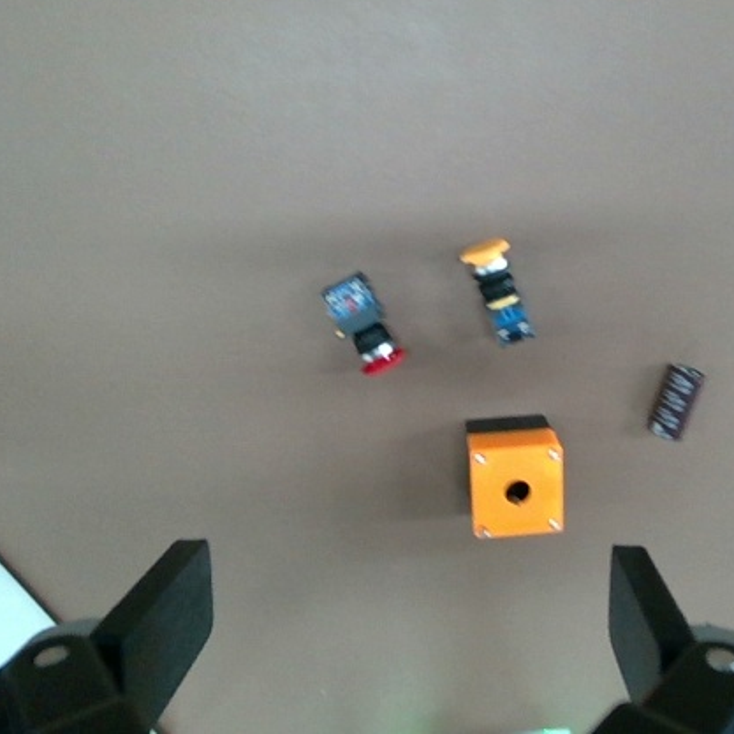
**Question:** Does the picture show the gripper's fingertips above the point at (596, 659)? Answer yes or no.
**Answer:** Yes

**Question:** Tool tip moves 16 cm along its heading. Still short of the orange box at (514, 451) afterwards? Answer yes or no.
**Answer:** Yes

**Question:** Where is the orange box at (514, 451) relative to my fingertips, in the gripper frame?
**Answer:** Right: 5.6 cm; down: 9.2 cm; forward: 36.6 cm

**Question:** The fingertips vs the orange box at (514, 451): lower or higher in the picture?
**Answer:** Lower

